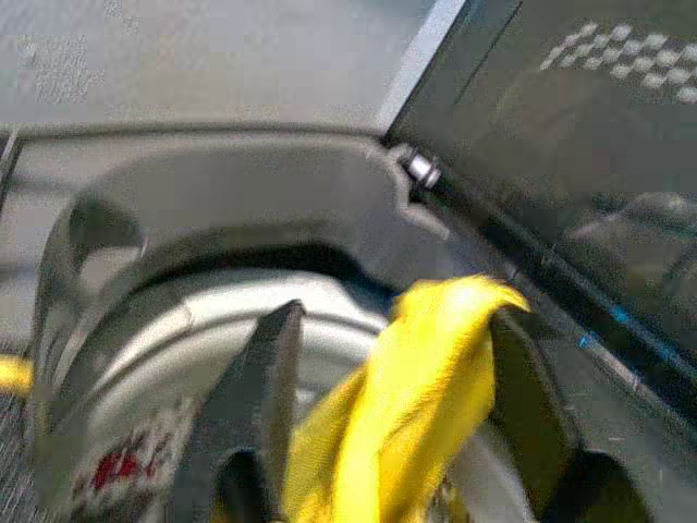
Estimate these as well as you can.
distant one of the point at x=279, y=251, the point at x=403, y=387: the point at x=279, y=251
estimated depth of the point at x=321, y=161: 31.9 centimetres
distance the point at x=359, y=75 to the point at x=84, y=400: 40.6 centimetres
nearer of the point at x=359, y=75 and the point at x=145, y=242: the point at x=145, y=242
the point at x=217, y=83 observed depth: 40.5 centimetres
